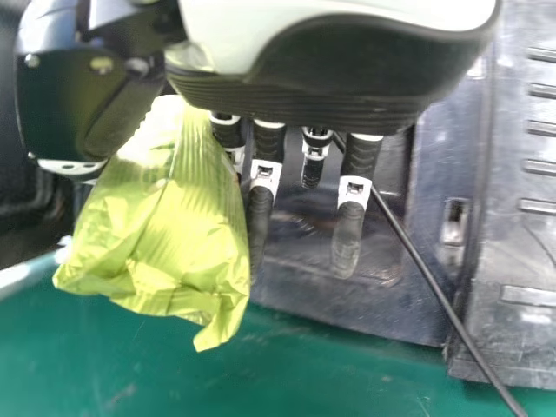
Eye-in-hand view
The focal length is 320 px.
Prompt: I want to know how far point (480, 304) is from the camera. Report lengths in millimetres.
Response: Approximately 135 millimetres.

Prompt: how far away is point (328, 347) from the camera in this shot
Report lengths in millimetres.
Response: Approximately 191 millimetres.

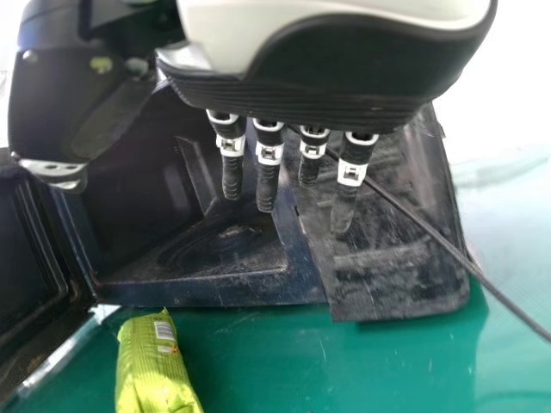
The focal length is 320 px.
Prompt: I want to know how far the packet seen at (153, 365) is from the camera. Report lengths in millimetres.
Response: Approximately 174 millimetres.

Prompt: how far away is point (326, 352) from the camera in this shot
Report lengths in millimetres.
Response: Approximately 220 millimetres.

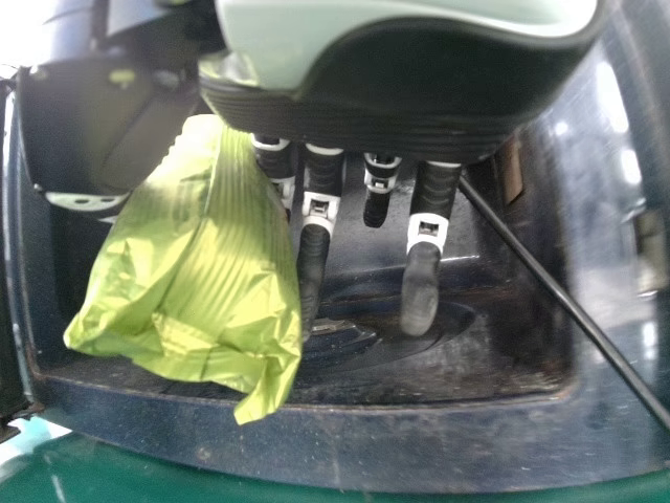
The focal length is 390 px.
Prompt: I want to know how far point (19, 201) is from the camera. Report lengths in millimetres.
Response: Approximately 194 millimetres.

Prompt: how far away is the cavity floor seen at (503, 383) from the camera in this shot
Report lengths in millimetres.
Response: Approximately 129 millimetres.

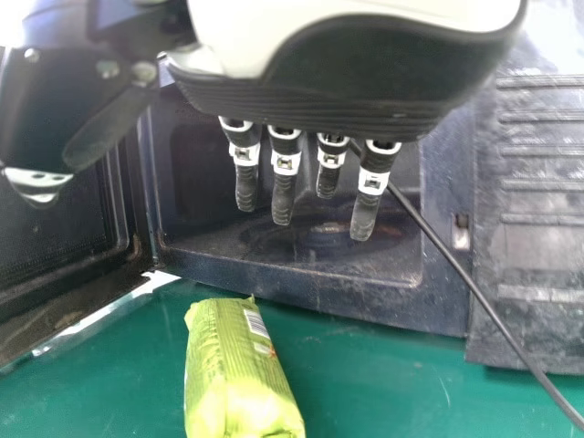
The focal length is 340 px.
Prompt: I want to know how far the packet seen at (233, 370) is from the camera. Report lengths in millimetres.
Response: Approximately 143 millimetres.

Prompt: how far away is point (480, 286) from the camera in this shot
Report lengths in millimetres.
Response: Approximately 178 millimetres.

